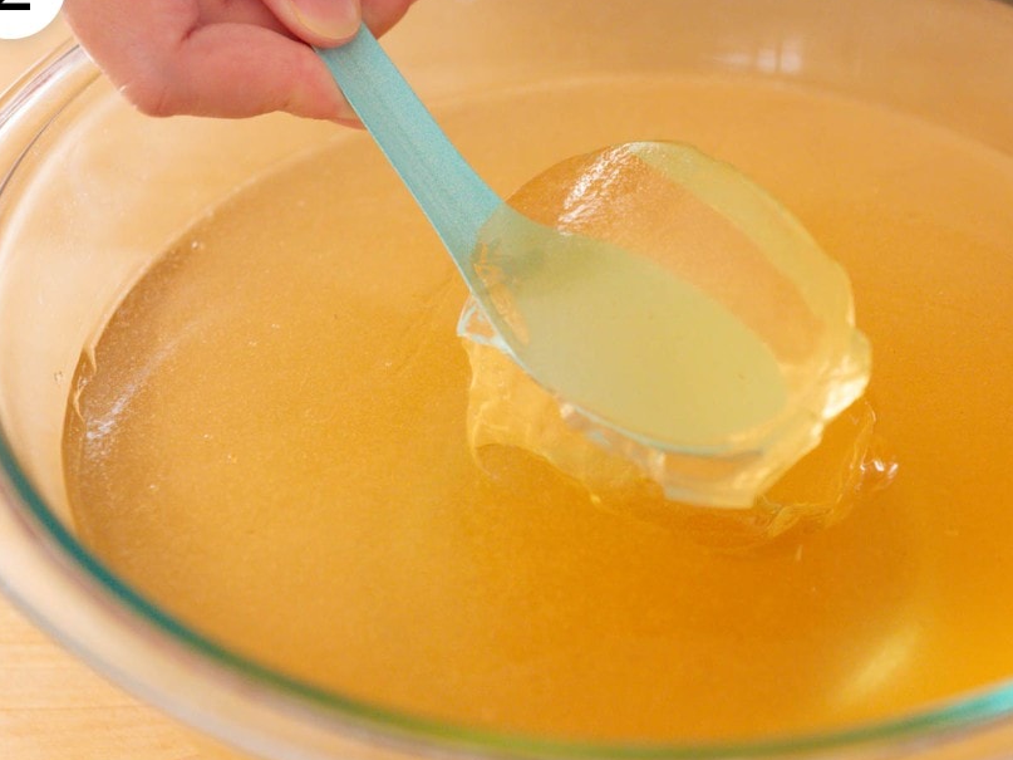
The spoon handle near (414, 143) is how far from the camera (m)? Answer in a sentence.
The distance from the camera to the spoon handle near (414, 143) is 0.437 m.
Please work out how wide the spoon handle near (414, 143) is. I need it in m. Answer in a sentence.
Side to side, the width of the spoon handle near (414, 143) is about 0.012 m.
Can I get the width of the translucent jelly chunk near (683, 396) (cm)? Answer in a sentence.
The true width of the translucent jelly chunk near (683, 396) is 8.1 cm.
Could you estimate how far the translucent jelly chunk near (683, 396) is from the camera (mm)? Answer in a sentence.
From the viewpoint of this photo, the translucent jelly chunk near (683, 396) is 403 mm away.
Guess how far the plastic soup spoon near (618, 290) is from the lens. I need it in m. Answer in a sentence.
Relative to the camera, the plastic soup spoon near (618, 290) sits at a depth of 0.417 m.
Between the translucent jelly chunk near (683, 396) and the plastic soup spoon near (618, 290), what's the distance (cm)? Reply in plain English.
Straight-line distance, the translucent jelly chunk near (683, 396) to the plastic soup spoon near (618, 290): 2.8 cm.
